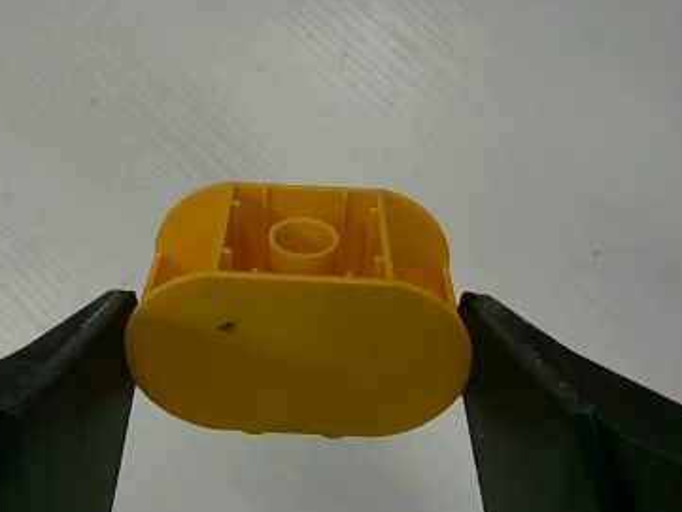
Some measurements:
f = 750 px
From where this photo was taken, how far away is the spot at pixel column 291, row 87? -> 12 inches, roughly.
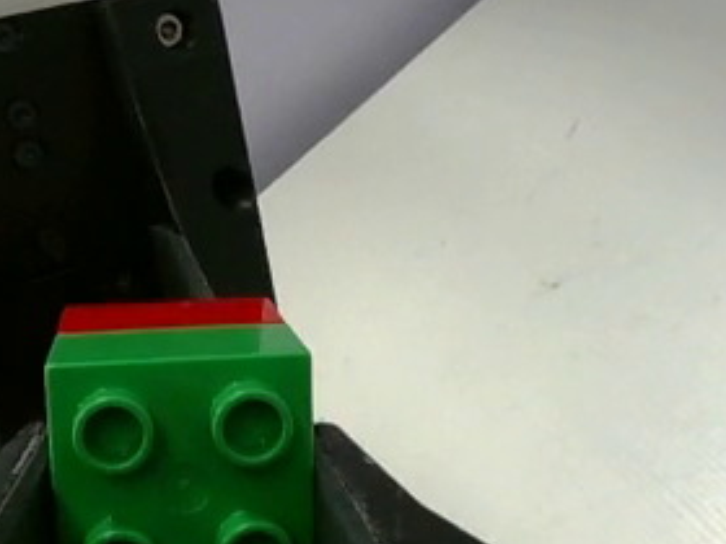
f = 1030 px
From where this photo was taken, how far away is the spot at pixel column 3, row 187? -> 7 inches, roughly.
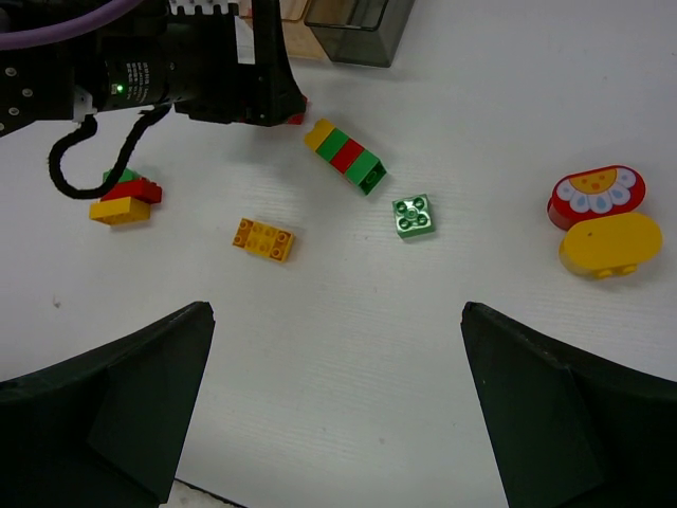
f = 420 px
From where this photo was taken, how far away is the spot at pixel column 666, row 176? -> 13 inches, roughly.
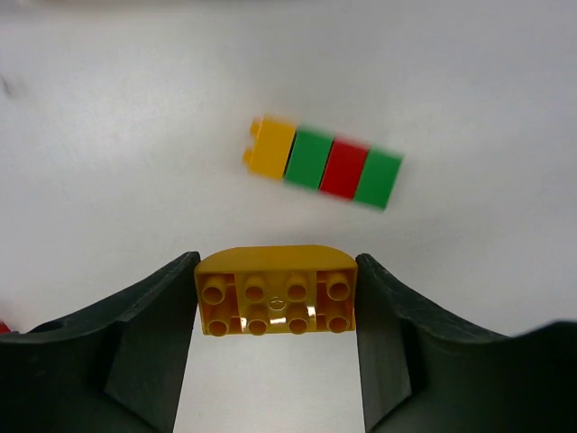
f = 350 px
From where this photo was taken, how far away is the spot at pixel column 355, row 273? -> 5 inches, roughly.
